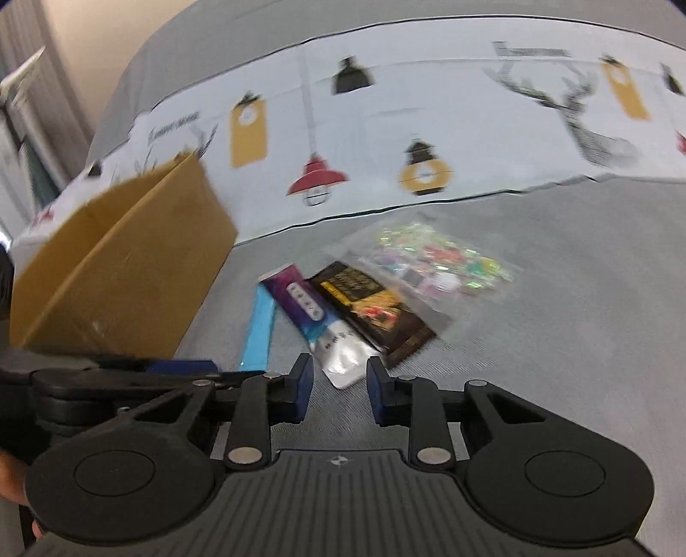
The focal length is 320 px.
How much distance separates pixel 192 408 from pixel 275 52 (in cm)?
53.3

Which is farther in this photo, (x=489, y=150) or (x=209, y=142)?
(x=209, y=142)

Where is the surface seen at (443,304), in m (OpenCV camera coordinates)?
(0.073, 0.011, 0.226)

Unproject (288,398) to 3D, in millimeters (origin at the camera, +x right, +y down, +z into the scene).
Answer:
(-16, 32, 90)

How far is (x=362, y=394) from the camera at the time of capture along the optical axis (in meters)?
0.199

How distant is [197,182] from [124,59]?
2.573 feet

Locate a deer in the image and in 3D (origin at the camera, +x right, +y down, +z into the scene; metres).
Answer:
(594, 137), at (0.332, -0.201, 0.287)

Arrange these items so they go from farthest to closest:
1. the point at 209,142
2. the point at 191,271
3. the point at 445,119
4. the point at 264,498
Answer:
the point at 209,142, the point at 445,119, the point at 191,271, the point at 264,498

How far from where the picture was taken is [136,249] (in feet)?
0.779

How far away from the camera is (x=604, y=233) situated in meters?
0.222

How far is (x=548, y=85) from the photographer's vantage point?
317 millimetres

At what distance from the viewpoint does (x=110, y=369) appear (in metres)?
0.140

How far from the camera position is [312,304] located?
0.257 meters

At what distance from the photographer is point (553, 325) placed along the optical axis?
18.6 cm

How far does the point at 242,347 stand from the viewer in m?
0.257

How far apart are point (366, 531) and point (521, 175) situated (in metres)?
0.376

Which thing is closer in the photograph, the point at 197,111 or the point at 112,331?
the point at 112,331

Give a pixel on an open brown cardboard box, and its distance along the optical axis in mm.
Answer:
(124, 274), 223 mm

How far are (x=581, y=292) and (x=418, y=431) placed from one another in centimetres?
21.0

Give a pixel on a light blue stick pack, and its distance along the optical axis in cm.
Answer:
[258,328], 26.6 cm
